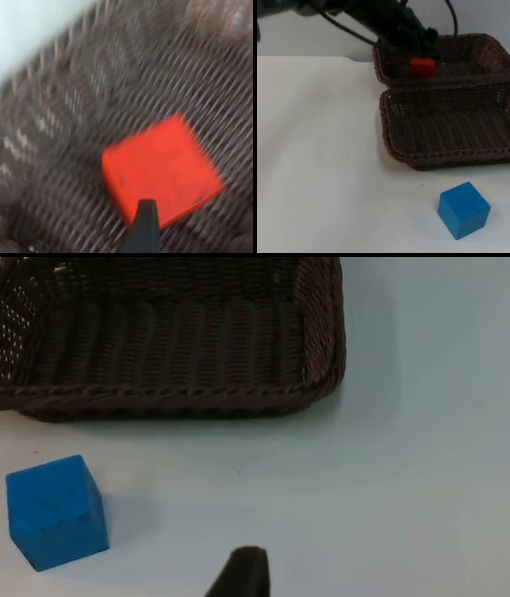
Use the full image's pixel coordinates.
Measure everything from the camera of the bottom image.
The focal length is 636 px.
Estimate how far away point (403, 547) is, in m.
0.433
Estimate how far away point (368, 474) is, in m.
0.473
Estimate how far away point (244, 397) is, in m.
0.447
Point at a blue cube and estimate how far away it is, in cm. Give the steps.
Position in the image: (56, 512)
Edges: (41, 465), (69, 561)
Size in the image = sqrt((69 - 41)^2 + (561 - 465)^2) = 100 px
Actual size: about 6.8 cm
Depth = focal length * actual size / size in the image = 636 * 6.8 / 100 = 43.2 cm
